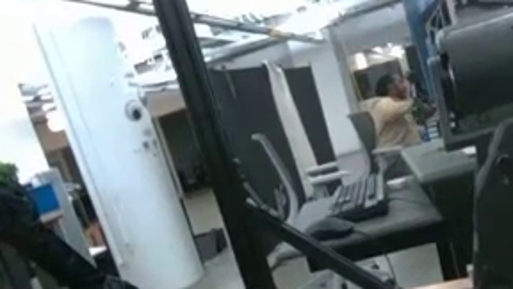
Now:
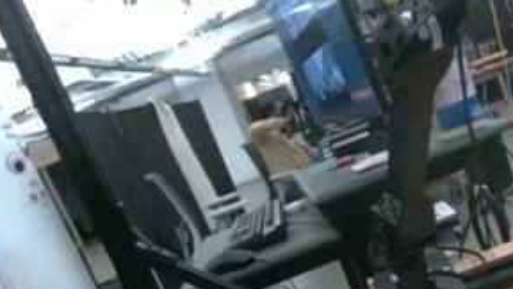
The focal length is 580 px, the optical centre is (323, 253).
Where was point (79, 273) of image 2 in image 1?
[178, 222]
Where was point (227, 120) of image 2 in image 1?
[335, 89]
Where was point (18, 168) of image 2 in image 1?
[135, 116]
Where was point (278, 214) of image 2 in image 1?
[381, 189]
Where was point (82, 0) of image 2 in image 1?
out of view
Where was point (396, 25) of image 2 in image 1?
moved
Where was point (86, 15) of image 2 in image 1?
out of view
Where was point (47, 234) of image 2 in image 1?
[154, 182]
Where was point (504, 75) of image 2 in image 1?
out of view
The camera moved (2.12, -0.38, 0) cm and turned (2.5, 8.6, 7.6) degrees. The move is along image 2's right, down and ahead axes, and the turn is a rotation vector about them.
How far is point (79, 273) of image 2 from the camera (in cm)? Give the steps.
In image 1: (178, 222)
Lens distortion: small
Without the rotation = (178, 222) rotated by (-2.5, -8.6, -7.6) degrees = (80, 273)
Disparity in x = 80 - 79 = 1 px, too small to triangulate
Depth by eye ≈ 404.6 cm
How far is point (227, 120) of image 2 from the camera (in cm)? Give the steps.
In image 1: (335, 89)
Lens distortion: small
Without the rotation = (335, 89) rotated by (-2.5, -8.6, -7.6) degrees = (228, 120)
Disparity in x = 228 - 227 = 1 px, too small to triangulate
Depth by eye ≈ 495.5 cm
